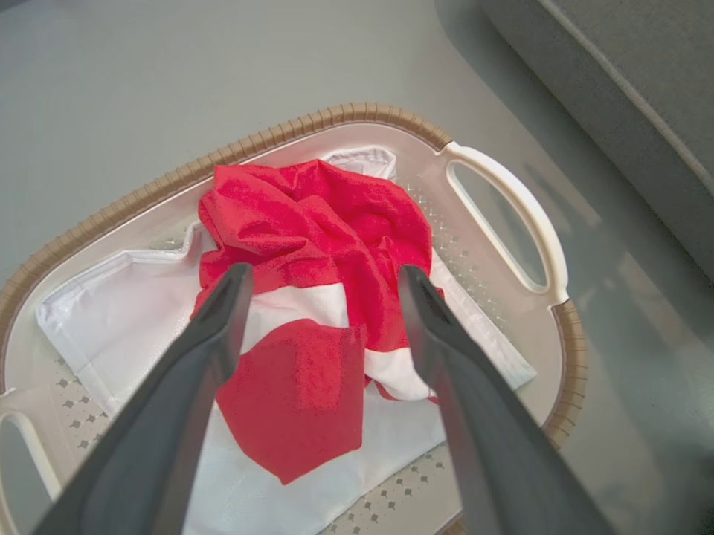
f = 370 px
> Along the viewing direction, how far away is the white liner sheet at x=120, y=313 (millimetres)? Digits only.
221
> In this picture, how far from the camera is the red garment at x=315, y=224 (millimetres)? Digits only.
210
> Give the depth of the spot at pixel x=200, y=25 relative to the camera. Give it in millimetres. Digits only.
393
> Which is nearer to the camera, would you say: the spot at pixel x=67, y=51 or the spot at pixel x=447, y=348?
spot at pixel x=447, y=348
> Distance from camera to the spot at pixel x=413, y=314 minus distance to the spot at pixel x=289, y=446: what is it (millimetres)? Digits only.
-89
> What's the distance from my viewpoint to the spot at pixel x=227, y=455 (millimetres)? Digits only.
239
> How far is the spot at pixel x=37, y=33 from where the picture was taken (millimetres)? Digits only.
349
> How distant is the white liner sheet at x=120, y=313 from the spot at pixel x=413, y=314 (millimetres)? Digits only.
211
